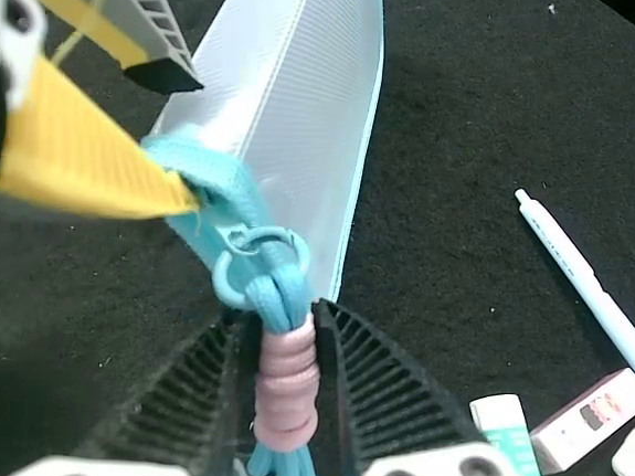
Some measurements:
I'd like to know which is nearer the camera: the spot at (x=265, y=271) or the spot at (x=573, y=231). -> the spot at (x=265, y=271)
Camera distance of the spot at (x=49, y=380)? -> 0.223 metres
For my depth test, please say which of the spot at (x=244, y=75) and the spot at (x=35, y=397) is the farther object. -> the spot at (x=35, y=397)
Compute the depth of the spot at (x=356, y=348) in camera coordinates. -> 0.114 metres
